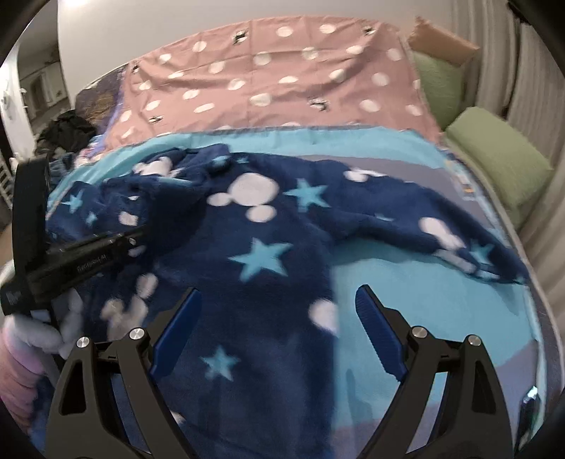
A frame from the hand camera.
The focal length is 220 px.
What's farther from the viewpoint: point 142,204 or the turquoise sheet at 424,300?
point 142,204

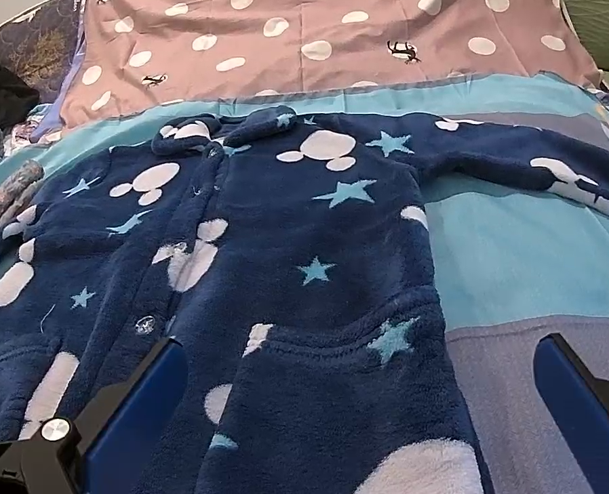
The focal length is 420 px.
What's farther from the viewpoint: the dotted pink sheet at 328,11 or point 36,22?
point 36,22

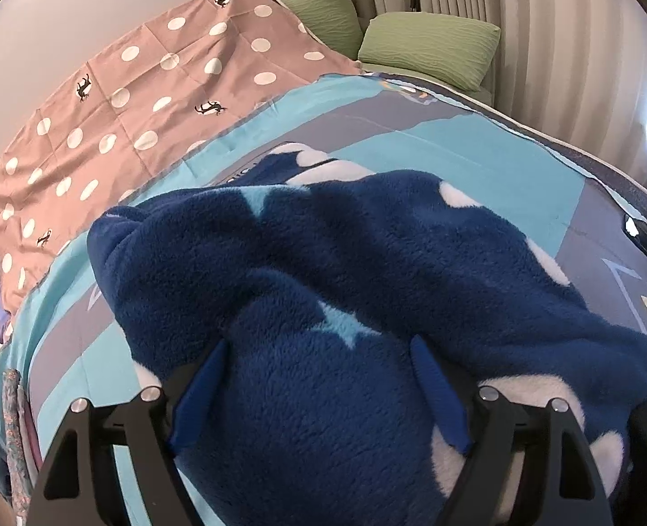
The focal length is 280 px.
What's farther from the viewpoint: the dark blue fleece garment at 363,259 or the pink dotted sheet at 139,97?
pink dotted sheet

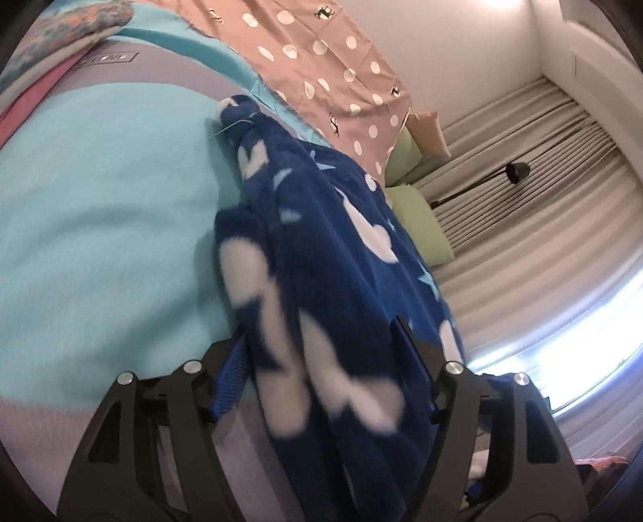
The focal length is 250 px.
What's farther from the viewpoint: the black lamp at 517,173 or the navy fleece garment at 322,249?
black lamp

